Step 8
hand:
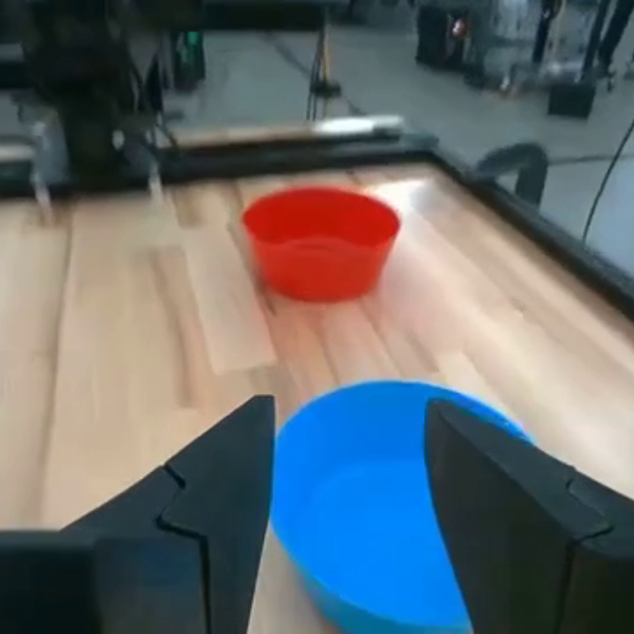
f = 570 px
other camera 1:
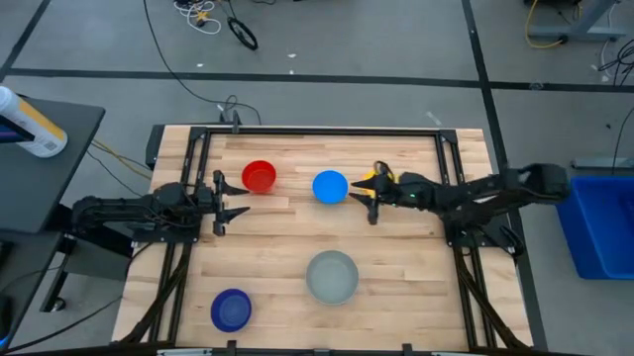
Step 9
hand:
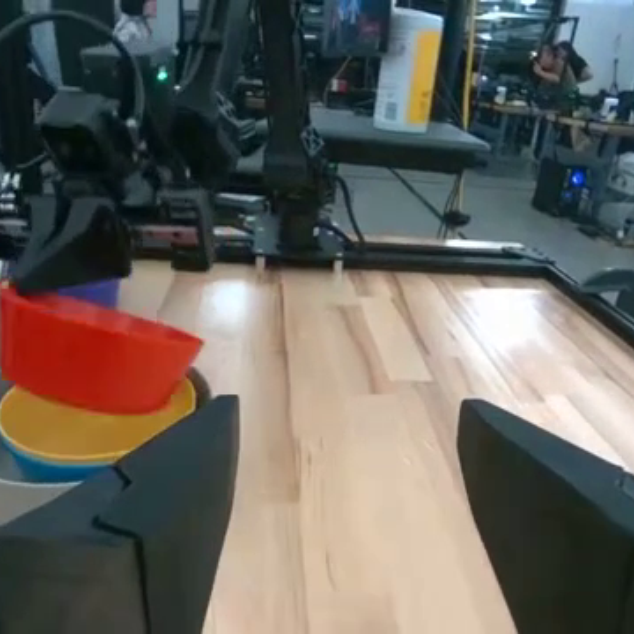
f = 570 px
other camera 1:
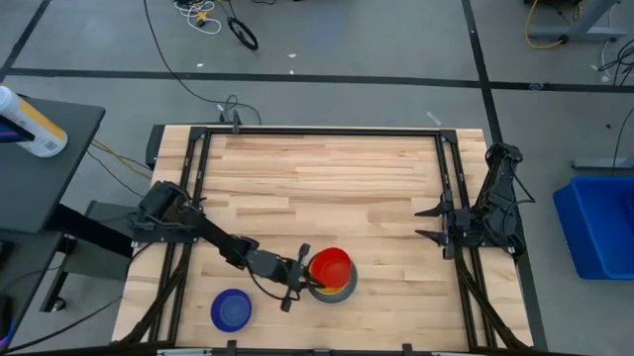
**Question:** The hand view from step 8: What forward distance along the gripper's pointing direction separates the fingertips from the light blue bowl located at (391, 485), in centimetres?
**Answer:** 14.1

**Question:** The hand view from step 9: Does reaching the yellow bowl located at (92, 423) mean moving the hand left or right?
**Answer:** left

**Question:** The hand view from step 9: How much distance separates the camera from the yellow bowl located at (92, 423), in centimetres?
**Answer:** 34.1

